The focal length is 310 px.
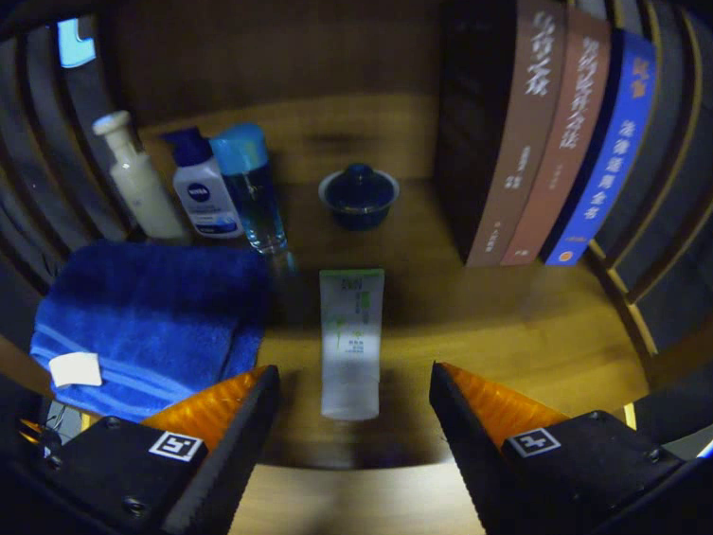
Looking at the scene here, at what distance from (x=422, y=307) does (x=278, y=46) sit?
295mm

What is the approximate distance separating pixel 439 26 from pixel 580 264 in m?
0.284

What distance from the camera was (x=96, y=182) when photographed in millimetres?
228

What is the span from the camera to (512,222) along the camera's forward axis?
192 mm

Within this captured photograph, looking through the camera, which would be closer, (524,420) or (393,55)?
(524,420)

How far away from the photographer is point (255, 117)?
0.273 m

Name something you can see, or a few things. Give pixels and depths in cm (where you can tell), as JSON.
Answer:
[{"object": "folded blue towel", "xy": [155, 324]}, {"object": "wooden countertop", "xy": [501, 324], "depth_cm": 20.5}, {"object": "lighter wooden strip", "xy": [348, 504]}, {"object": "small dark lidded bowl", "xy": [359, 196], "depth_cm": 23.8}]

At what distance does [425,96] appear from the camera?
25.7 cm

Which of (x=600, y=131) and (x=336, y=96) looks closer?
(x=600, y=131)

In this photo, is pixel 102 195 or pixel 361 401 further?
pixel 102 195

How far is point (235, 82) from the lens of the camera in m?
0.239

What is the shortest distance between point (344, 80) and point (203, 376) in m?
0.305

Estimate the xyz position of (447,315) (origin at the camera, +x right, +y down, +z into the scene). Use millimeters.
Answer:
(65, 40, 214)

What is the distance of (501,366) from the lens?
0.599 ft

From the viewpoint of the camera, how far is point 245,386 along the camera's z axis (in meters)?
0.125

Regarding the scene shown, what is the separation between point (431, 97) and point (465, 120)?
0.098 m

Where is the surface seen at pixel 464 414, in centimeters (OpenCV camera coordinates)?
(3.9, 6.2, 9.6)

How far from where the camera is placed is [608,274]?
0.214 m
